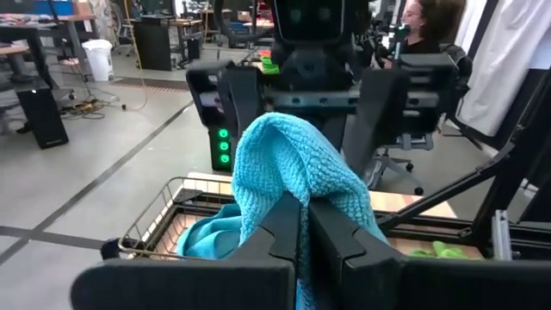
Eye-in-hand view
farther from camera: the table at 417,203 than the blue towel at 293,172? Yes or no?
Yes
